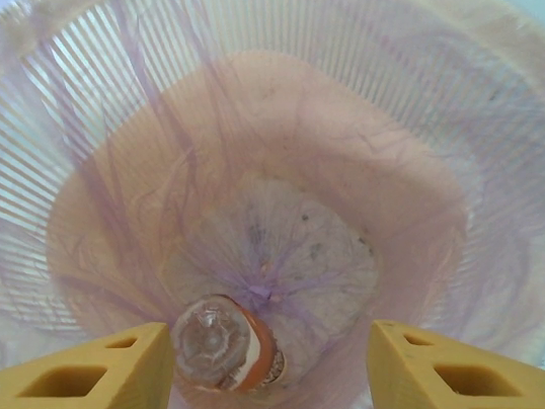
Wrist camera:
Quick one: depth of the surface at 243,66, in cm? 24.0 cm
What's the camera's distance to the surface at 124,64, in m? 0.221 m
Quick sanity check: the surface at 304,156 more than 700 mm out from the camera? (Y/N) N
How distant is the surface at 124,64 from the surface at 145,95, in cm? 2.8 cm
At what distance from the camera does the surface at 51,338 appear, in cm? 21.0 cm
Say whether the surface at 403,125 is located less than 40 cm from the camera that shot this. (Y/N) Y
